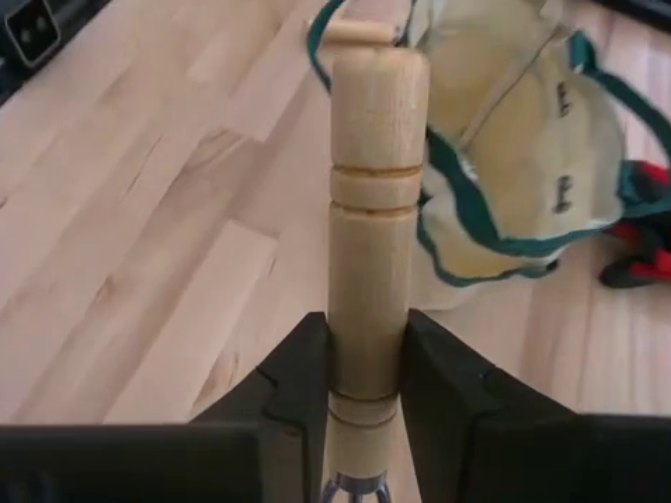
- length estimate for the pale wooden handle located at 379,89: 8.9 centimeters
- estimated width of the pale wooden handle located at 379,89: 1.6 centimeters
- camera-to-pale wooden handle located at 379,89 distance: 7.8 centimeters
